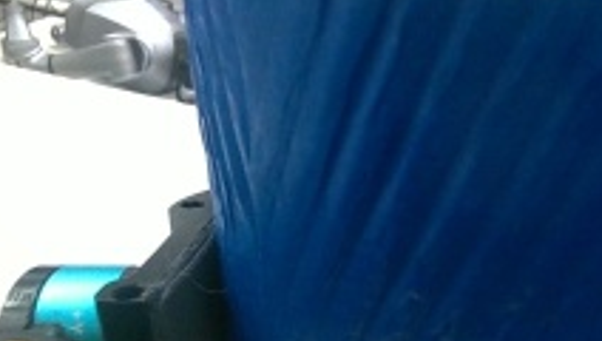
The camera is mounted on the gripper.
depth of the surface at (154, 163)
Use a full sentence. From the look of it, the surface at (154, 163) is 465 millimetres from the camera.
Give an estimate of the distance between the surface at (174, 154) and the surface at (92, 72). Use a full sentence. distance from the surface at (174, 154) to the surface at (92, 72) is roughly 1539 millimetres
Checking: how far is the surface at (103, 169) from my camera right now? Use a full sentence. From where the picture was taken, the surface at (103, 169) is about 449 millimetres away.
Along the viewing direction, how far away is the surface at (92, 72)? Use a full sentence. From the lens, the surface at (92, 72) is about 1912 millimetres away.
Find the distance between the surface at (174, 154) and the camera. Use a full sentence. The distance between the lens and the surface at (174, 154) is 481 millimetres.
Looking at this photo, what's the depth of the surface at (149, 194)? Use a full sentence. The distance from the camera to the surface at (149, 194) is 426 millimetres.
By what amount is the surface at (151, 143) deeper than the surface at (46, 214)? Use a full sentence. Along the optical axis, the surface at (151, 143) is offset behind the surface at (46, 214) by 98 millimetres.
